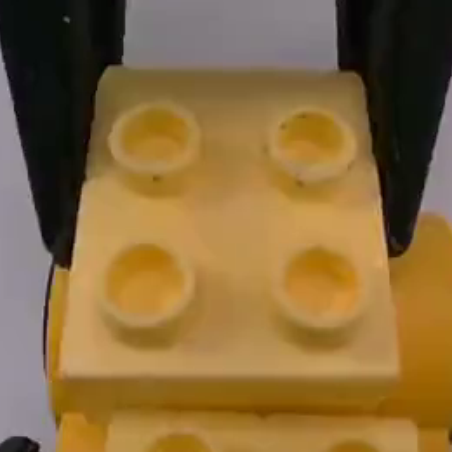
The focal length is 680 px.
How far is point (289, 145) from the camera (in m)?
0.076
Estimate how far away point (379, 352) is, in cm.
6.6
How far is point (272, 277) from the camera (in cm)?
6.8
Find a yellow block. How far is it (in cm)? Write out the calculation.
Pixel: (228, 284)
Endpoints: (75, 240), (384, 247)
Span in the image = sqrt((384 - 75)^2 + (247 - 240)^2) = 309 px
Actual span ≈ 3.2 cm
Distance = focal length * actual span / span in the image = 680 * 3.2 / 309 = 7.0 cm
